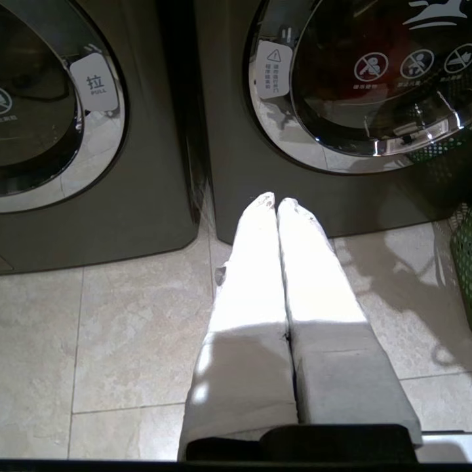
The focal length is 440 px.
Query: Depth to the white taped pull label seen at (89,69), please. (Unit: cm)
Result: 62.2
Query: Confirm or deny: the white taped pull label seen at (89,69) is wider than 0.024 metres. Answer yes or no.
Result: Yes
